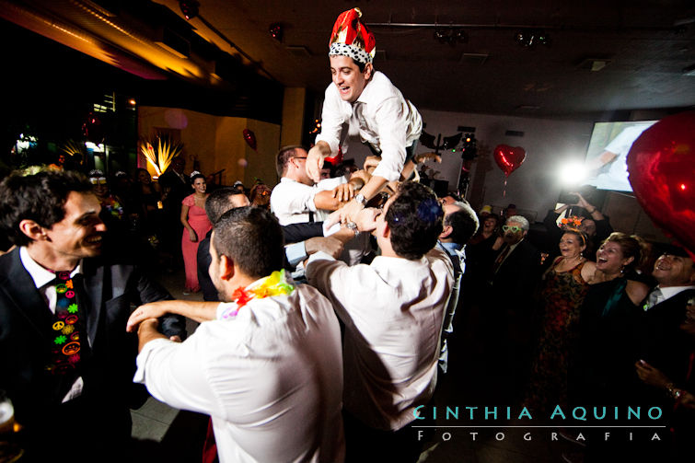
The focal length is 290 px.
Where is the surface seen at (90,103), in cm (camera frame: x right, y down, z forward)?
(-753, -375, 857)

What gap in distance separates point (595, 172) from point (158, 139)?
1419 centimetres

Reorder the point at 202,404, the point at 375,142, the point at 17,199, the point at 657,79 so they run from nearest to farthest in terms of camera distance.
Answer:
the point at 202,404, the point at 17,199, the point at 375,142, the point at 657,79

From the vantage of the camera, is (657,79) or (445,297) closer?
(445,297)

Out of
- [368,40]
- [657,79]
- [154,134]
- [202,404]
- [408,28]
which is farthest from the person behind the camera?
[154,134]

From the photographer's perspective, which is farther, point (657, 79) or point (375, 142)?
point (657, 79)

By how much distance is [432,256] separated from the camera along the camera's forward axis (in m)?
1.90

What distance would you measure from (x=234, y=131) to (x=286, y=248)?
8.94 m

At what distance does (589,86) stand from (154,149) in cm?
1294

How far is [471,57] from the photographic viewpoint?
551 cm

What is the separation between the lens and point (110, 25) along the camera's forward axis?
5.17m

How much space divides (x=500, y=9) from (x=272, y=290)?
495 cm

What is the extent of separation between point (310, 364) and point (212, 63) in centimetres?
754

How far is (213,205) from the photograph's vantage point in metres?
2.24

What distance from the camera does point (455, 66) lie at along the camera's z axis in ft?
20.4

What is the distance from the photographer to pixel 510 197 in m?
10.3

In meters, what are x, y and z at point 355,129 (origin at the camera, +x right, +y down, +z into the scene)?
(0.06, -0.72, 2.06)

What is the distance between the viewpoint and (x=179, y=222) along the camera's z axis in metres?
5.75

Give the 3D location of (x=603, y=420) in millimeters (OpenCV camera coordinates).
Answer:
(2016, 1486, 2303)

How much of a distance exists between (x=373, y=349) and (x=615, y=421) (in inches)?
88.3

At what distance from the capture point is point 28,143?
24.8ft

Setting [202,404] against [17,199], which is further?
[17,199]

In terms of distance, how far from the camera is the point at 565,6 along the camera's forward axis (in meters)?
3.83
